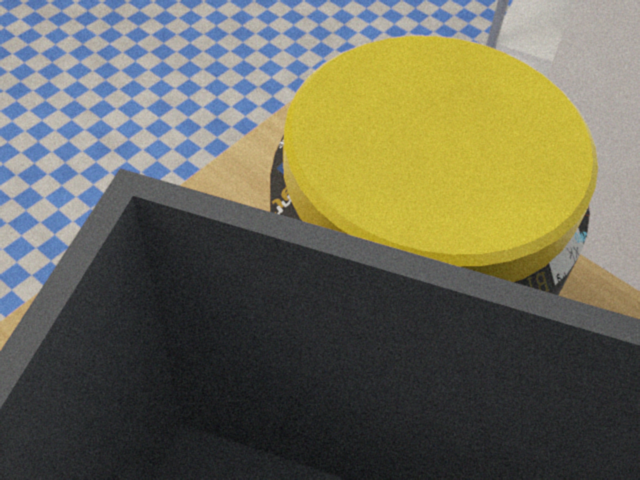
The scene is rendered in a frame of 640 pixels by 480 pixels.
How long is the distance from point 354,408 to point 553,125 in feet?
0.302

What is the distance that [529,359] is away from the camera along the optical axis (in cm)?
17.2

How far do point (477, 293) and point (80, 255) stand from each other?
3.16 inches

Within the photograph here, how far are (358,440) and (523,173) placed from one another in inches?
3.52

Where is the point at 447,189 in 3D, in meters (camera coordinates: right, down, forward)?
(0.031, -0.012, 0.197)

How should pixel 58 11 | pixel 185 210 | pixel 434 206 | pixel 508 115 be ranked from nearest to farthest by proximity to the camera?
pixel 185 210, pixel 434 206, pixel 508 115, pixel 58 11

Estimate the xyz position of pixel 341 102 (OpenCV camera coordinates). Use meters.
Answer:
(0.006, -0.037, 0.213)

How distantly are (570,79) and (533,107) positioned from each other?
1.771ft

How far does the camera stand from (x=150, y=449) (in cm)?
24.0

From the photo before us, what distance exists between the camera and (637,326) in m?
0.159

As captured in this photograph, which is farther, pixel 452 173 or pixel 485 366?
pixel 452 173

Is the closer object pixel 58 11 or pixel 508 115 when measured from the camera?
pixel 508 115

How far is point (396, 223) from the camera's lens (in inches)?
7.47

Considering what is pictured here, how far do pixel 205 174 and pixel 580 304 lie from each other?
0.205m

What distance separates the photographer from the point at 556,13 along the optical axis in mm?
1588

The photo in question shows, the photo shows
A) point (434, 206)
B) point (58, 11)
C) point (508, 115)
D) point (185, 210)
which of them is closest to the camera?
point (185, 210)

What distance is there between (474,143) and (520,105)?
20mm

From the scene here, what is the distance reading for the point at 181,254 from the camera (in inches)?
7.25

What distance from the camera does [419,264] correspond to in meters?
0.165

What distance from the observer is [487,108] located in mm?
215

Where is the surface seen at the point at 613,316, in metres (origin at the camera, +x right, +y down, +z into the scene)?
(0.058, 0.015, 0.160)

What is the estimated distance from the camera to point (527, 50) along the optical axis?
4.972 ft
